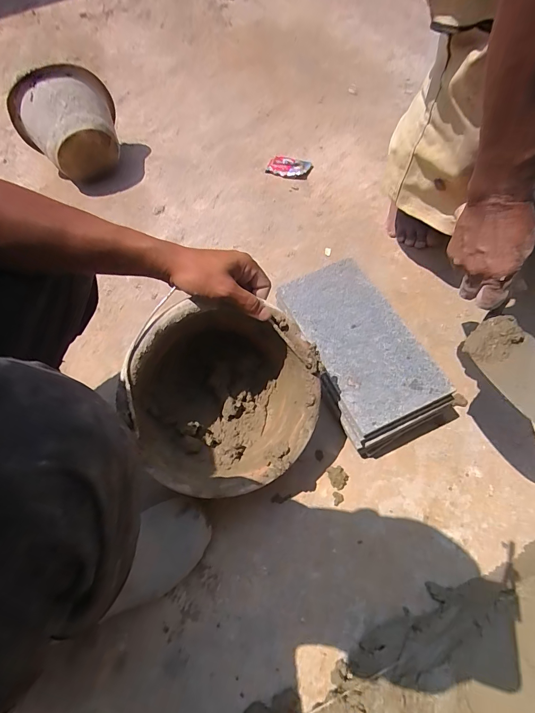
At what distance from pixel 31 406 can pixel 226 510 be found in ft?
1.361

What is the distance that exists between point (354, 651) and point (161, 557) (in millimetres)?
271

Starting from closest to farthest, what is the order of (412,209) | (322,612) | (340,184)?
(322,612) < (412,209) < (340,184)

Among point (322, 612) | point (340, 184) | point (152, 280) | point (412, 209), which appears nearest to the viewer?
point (322, 612)

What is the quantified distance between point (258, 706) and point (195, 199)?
100.4 centimetres

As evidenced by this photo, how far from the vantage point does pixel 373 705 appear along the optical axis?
0.390m

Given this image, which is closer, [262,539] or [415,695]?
[415,695]

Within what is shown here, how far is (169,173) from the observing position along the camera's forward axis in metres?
1.019

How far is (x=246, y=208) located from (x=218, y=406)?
0.580 meters

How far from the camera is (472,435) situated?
0.572 metres

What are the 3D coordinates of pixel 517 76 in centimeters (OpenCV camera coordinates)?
(22.5, -25.2, 32.1)

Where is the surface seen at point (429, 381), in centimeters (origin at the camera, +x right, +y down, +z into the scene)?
(23.5, 3.7, 52.0)

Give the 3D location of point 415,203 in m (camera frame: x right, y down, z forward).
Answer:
(0.266, -0.275, 0.642)

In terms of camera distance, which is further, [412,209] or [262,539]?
[412,209]

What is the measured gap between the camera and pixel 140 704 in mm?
445

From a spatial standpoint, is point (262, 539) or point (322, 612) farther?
point (262, 539)

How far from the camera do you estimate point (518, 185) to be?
36.7 centimetres

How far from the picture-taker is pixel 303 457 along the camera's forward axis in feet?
1.862

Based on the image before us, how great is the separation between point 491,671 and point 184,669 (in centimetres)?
36.4

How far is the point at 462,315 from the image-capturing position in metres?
0.685

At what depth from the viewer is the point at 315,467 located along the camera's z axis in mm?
561

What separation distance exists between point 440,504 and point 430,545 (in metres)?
0.059

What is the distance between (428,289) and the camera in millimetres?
727
